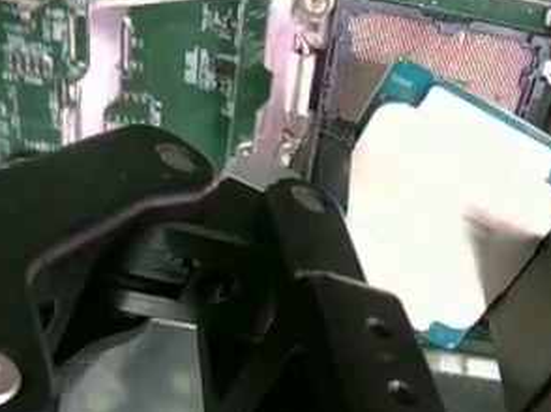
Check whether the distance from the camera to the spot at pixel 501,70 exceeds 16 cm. Yes.
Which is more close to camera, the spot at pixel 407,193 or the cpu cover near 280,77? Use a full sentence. Of the spot at pixel 407,193 and the cpu cover near 280,77, the lower depth value goes to the spot at pixel 407,193.
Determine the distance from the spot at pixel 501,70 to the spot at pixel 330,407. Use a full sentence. The spot at pixel 501,70 and the spot at pixel 330,407 sit about 15.1 cm from each other.
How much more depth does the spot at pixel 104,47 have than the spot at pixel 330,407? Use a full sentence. In this image, the spot at pixel 104,47 is behind the spot at pixel 330,407 by roughly 8.8 cm.
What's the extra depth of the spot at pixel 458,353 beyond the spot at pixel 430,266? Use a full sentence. From the viewpoint, the spot at pixel 458,353 is farther than the spot at pixel 430,266 by approximately 10.8 cm.
